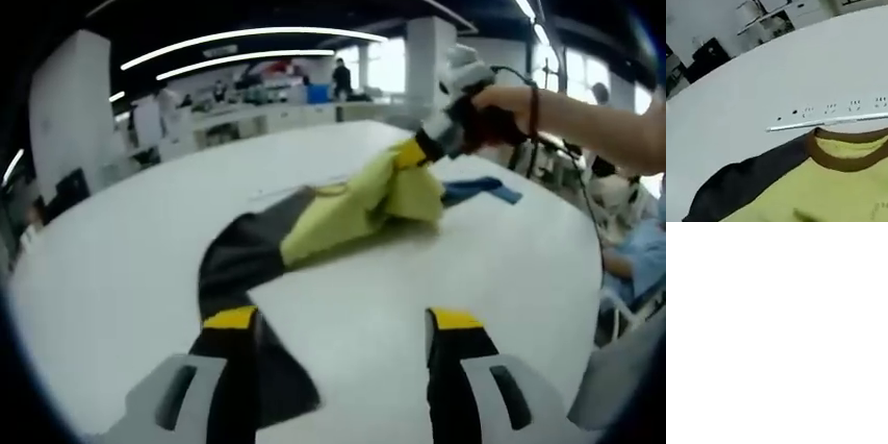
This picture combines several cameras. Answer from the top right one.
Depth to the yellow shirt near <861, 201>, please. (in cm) 17.8cm
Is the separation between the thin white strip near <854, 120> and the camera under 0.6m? yes
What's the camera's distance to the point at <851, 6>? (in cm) 346.9cm
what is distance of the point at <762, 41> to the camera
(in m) 2.847m
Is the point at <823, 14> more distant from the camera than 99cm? yes
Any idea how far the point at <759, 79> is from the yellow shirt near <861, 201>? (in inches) 19.7in
